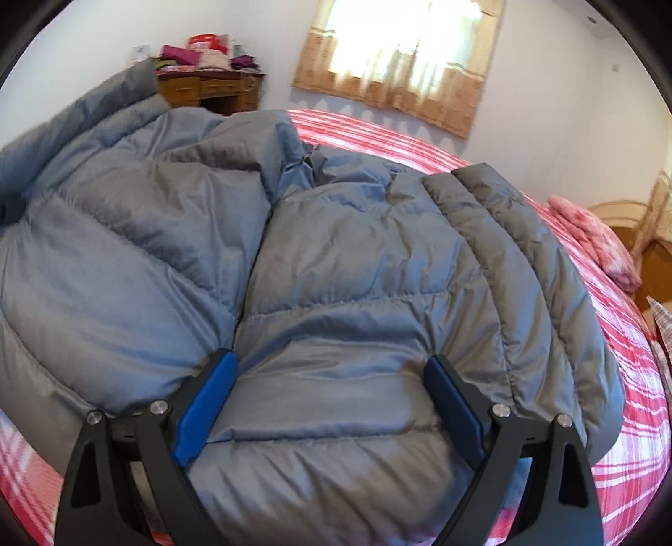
Figure out the depth difference between point (466, 227) and the closer point (499, 323) 2 inches
Estimate how far from the lens point (423, 230) is. 6 inches
Which of point (208, 383) or the jacket located at (357, 252) is the shorter distance from the camera? Not visible? Then just say 'unknown'. Point (208, 383)
